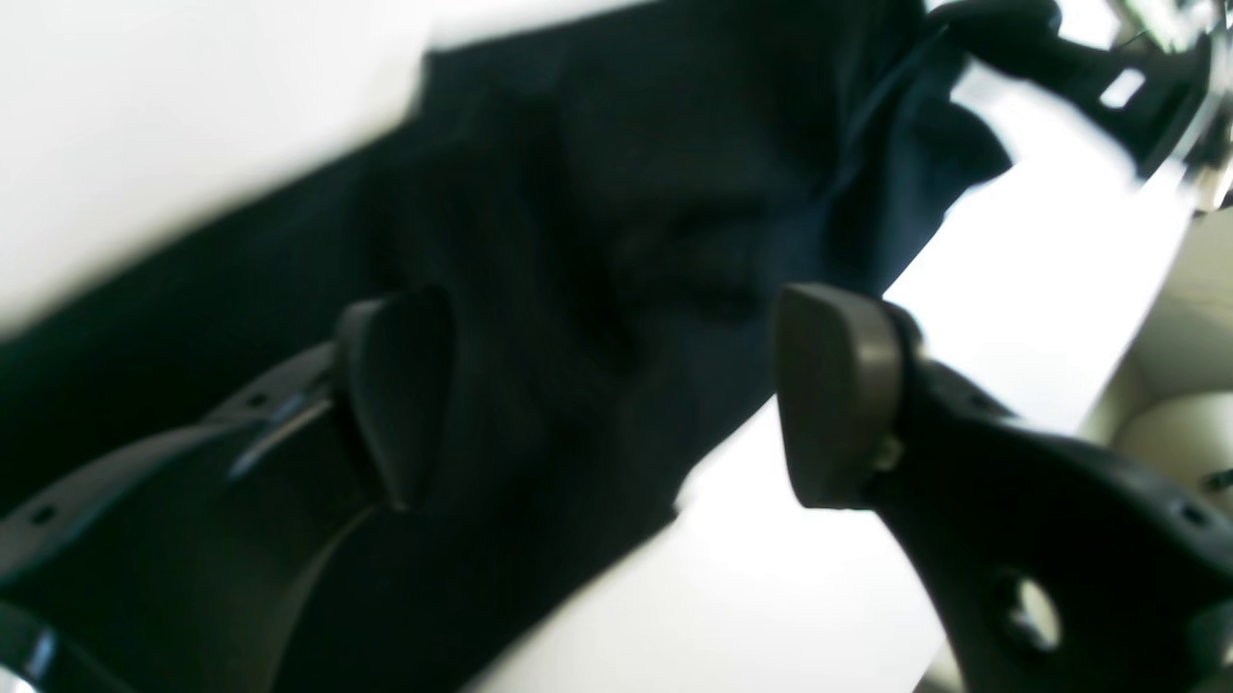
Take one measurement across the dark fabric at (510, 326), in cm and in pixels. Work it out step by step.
True size ≈ 16.7 cm
Edges: (384, 138), (650, 535)
Apparent size = sqrt((650 - 384)^2 + (535 - 138)^2) = 478 px
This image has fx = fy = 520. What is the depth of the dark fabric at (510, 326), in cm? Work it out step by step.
Depth = focal length * true size / apparent size = 520 * 16.7 / 478 = 18.2 cm
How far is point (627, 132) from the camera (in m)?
0.186
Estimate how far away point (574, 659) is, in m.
0.180
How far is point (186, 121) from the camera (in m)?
0.161
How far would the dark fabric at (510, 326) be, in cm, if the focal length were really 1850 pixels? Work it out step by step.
Depth = focal length * true size / apparent size = 1850 * 16.7 / 478 = 64.6 cm
